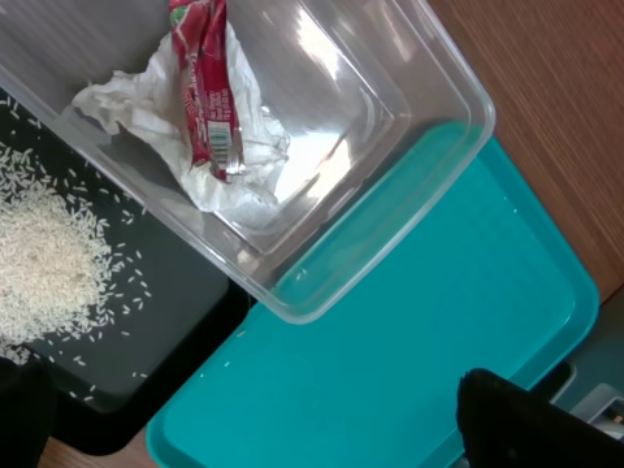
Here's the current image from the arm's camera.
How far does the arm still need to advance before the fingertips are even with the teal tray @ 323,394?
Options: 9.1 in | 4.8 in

9.1 in

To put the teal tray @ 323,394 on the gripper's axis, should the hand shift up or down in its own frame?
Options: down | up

down

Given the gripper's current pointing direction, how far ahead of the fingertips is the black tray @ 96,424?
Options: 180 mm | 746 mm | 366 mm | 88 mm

180 mm

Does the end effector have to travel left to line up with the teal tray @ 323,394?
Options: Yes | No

No

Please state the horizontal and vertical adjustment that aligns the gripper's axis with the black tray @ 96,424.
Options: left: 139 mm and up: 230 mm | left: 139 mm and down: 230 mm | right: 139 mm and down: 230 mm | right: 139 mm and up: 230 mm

left: 139 mm and down: 230 mm

